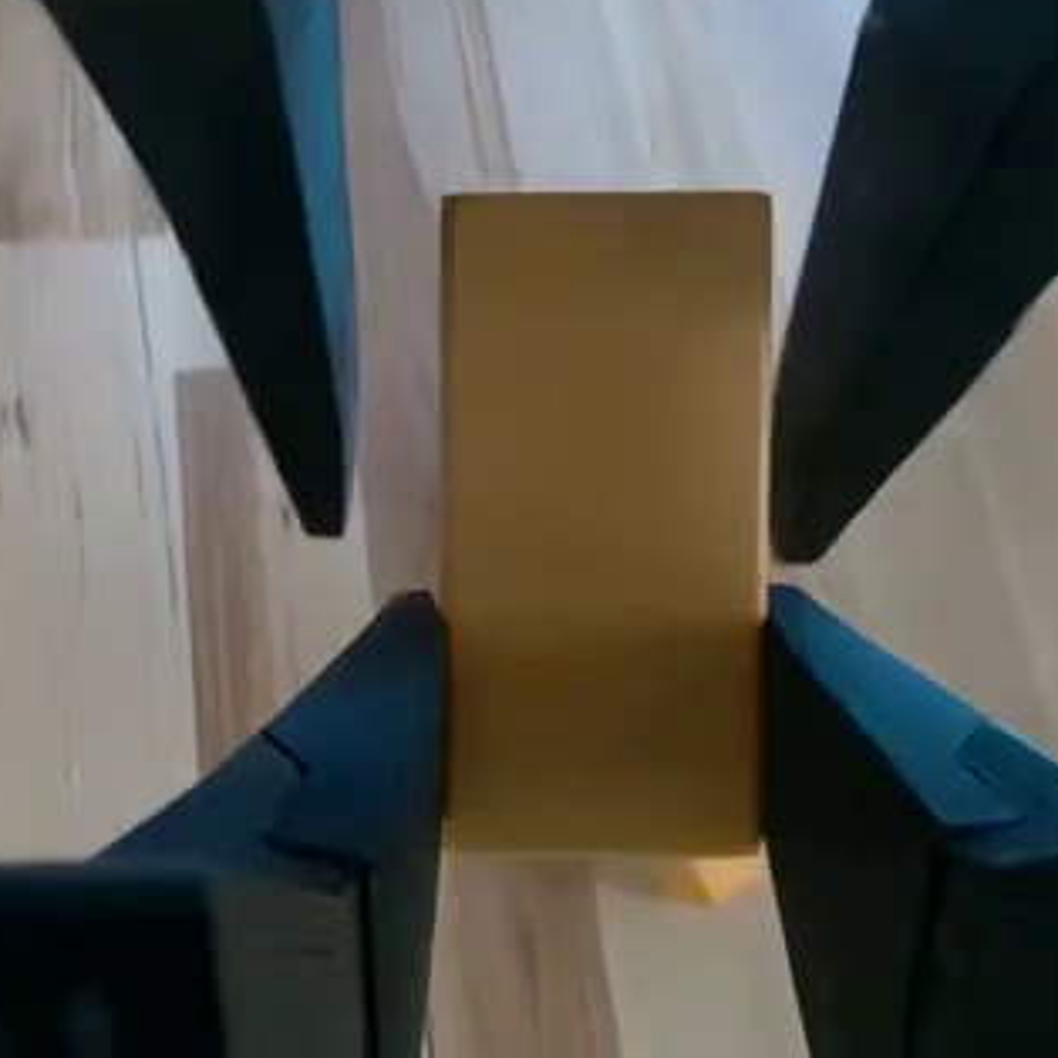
### Measured side to side, is the pale wooden bar larger than 70 millimetres?
[A] No
[B] Yes
[A]

### Estimate the physical length of the pale wooden bar from the picture.
[A] 31 millimetres
[B] 58 millimetres
[B]

### Guess how far the pale wooden bar is from the lens.
[A] 189 millimetres
[B] 96 millimetres
[B]

